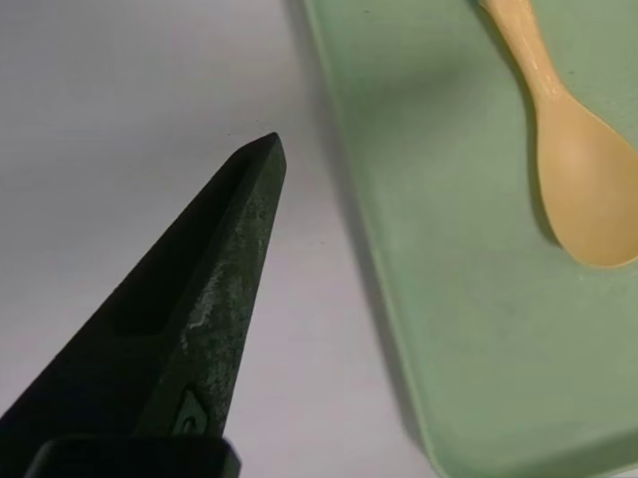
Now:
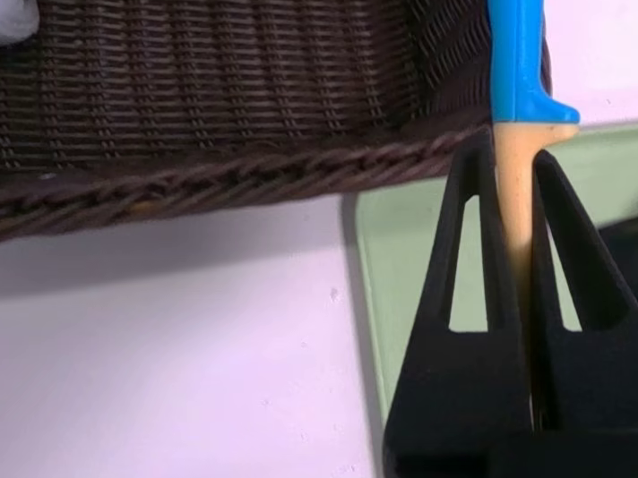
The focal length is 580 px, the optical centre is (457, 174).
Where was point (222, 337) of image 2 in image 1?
[100, 57]
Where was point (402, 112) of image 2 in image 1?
out of view
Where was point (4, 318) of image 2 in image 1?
out of view
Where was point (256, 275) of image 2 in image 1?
out of view
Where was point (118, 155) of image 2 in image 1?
out of view
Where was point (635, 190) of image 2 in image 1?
out of view
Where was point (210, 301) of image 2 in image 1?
[67, 1]
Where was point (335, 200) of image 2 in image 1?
out of view
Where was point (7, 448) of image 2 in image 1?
out of view
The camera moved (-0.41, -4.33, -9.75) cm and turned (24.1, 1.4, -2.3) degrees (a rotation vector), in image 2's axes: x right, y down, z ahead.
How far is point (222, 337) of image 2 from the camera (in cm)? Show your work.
Same point in image 1: (100, 57)
Lens distortion: small
With the camera's turn undone = (100, 57) rotated by (-24.1, -1.4, 2.3) degrees = (80, 290)
Disparity in x = 80 - 222 = -142 px
Pixels from centre = 80 - 457 = -377 px
Depth = (focal length × move right - pixels from centre × move ahead) / disparity = (580 × (-0.41) - (-377) × (-9.75)) / (-142) = (-237.8 - 3675.75) / (-142) = -3913.55 / (-142) = 27.6 cm
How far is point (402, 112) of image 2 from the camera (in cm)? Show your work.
Same point in image 1: out of view, so can't triangulate
Depth ≈ 30.7 cm
